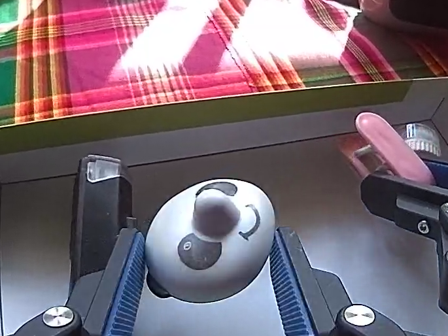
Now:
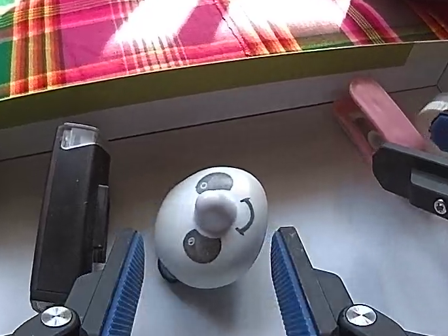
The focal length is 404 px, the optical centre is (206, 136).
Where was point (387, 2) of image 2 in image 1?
[384, 35]
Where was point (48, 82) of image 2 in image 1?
[54, 105]
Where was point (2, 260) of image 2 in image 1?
[12, 285]
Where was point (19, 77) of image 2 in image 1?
[24, 98]
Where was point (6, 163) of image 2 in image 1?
[13, 187]
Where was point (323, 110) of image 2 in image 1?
[324, 143]
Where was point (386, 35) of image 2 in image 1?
[383, 69]
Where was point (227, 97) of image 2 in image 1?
[234, 129]
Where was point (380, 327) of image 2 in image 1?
on the gripper
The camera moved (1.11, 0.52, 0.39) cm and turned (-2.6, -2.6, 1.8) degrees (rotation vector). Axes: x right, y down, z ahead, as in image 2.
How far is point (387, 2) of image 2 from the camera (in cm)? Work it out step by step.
Match in image 1: (384, 35)
Lens distortion: too large to triangulate
Estimated depth ≈ 26.0 cm
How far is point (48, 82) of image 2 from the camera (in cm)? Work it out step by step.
Match in image 1: (54, 105)
Lens distortion: too large to triangulate
Estimated depth ≈ 19.2 cm
